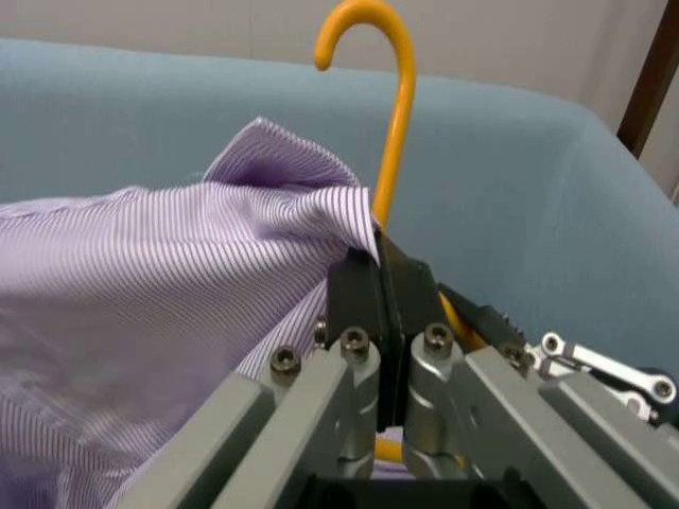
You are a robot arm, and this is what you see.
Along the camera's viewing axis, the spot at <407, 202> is 0.599 metres out.
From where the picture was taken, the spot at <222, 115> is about 0.501 metres away.
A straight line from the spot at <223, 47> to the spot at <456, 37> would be 0.407 metres long.
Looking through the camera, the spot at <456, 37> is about 0.606 metres away.
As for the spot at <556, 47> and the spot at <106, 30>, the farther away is the spot at <556, 47>.
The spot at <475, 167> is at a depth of 0.603 metres.
